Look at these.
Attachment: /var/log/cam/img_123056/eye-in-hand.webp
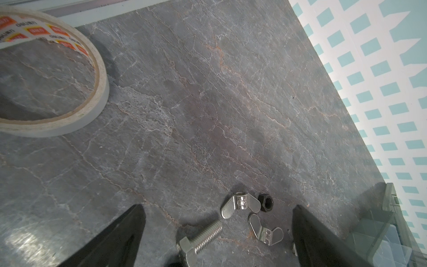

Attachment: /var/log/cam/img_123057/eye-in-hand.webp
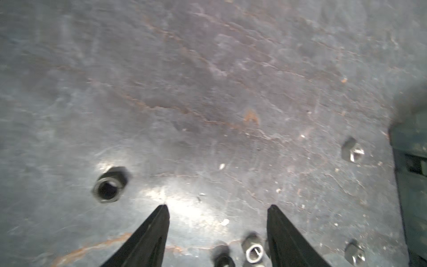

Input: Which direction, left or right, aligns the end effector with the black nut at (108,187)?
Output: Left.
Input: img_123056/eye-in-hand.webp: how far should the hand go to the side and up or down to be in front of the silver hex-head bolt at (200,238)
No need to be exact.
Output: Left by 2 centimeters and down by 8 centimeters.
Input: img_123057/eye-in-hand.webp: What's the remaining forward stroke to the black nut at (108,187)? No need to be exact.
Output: 3 centimeters.
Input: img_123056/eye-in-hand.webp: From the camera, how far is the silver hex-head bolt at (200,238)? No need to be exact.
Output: 16 centimeters.
